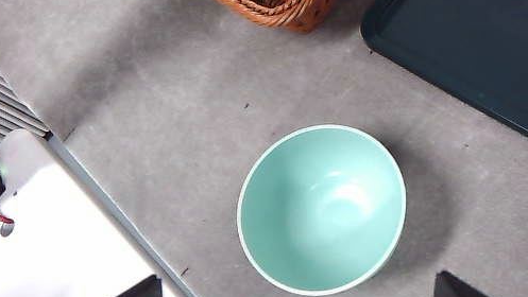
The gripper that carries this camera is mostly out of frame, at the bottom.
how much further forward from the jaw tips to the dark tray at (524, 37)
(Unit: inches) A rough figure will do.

11 in

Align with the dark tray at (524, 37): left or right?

right

